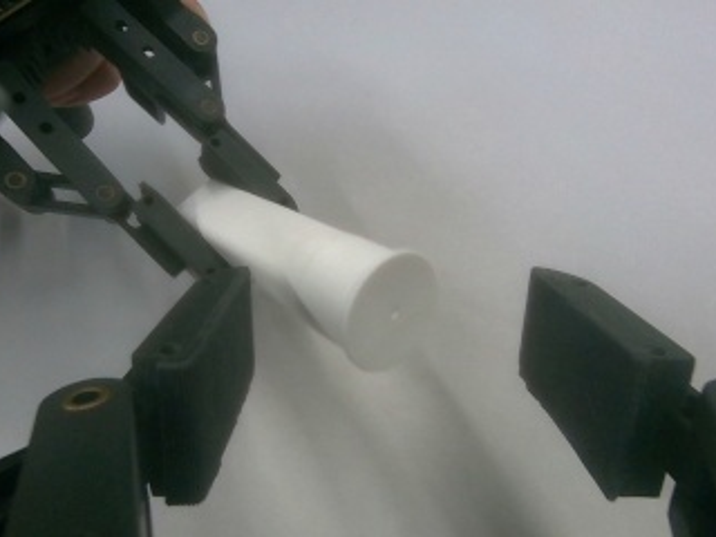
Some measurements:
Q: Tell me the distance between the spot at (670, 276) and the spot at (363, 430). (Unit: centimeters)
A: Best guess: 11.4 cm.
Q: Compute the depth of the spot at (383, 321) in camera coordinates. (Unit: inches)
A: It's about 4.2 in away.
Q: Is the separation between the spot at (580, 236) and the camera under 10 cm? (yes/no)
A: no
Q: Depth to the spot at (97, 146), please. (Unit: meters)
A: Close to 0.275 m.
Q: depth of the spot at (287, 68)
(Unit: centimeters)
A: Roughly 29.5 cm.
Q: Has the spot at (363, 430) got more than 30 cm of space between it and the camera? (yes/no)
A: no
